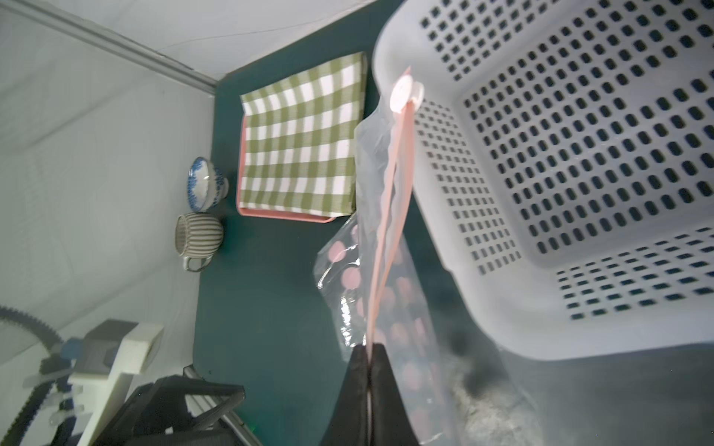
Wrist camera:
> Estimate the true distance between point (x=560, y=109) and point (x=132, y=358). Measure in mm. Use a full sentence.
The segment joining point (x=560, y=109) and point (x=132, y=358) has a length of 407 mm.
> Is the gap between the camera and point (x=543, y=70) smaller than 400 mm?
Yes.
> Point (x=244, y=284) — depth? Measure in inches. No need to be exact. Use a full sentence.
Point (x=244, y=284) appears at a camera distance of 21 in.
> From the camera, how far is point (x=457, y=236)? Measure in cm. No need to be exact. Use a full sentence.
Point (x=457, y=236) has a depth from the camera of 18 cm.
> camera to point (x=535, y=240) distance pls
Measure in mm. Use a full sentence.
Looking through the camera, point (x=535, y=240) is about 232 mm away.
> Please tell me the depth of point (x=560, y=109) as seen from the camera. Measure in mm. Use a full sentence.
Point (x=560, y=109) has a depth from the camera of 227 mm.
